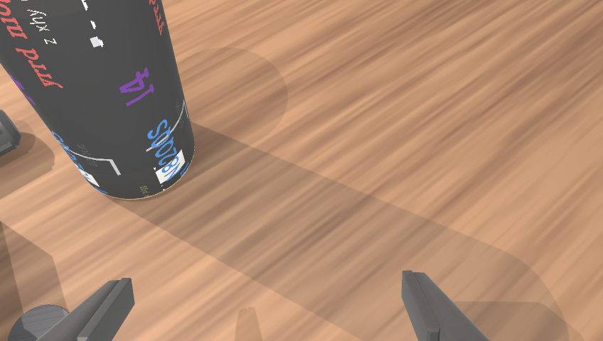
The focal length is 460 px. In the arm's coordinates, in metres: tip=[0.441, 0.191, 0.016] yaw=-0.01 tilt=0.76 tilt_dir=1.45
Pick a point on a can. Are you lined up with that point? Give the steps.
Can: at (103, 88)
Where the gripper would land if lowered straight down: (263, 338)
Error right in the picture ≈ -0.051 m
Error up in the picture ≈ 0.061 m
Picture right, in the arm's axes = (cos(yaw), sin(yaw)) = (cos(-0.01), sin(-0.01)) = (1.000, -0.010)
Picture up, in the arm's axes = (-sin(yaw), cos(yaw)) = (0.010, 1.000)
Move = error right × picture right + error up × picture up = -0.051 × (1.000, -0.010) + 0.061 × (0.010, 1.000) = (-0.050, 0.062) m
Goal = tip + move = (0.441, 0.191) + (-0.050, 0.062) = (0.391, 0.253) m
Length of the move = √((-0.050)² + 0.062²) = 0.080 m
Lined up (within 0.02 m)? 0.080 ≥ 0.02, so no
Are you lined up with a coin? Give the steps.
Coin: at (36, 323)
Where the gripper would land if lowered straight down: (263, 338)
Error right in the picture ≈ -0.090 m
Error up in the picture ≈ 0.007 m
Picture right, in the arm's axes = (cos(yaw), sin(yaw)) = (cos(-0.01), sin(-0.01)) = (1.000, -0.010)
Picture up, in the arm's axes = (-sin(yaw), cos(yaw)) = (0.010, 1.000)
Move = error right × picture right + error up × picture up = -0.090 × (1.000, -0.010) + 0.007 × (0.010, 1.000) = (-0.090, 0.008) m
Goal = tip + move = (0.441, 0.191) + (-0.090, 0.008) = (0.351, 0.199) m
Length of the move = √((-0.090)² + 0.008²) = 0.090 m
Lined up (within 0.02 m)? 0.090 ≥ 0.02, so no
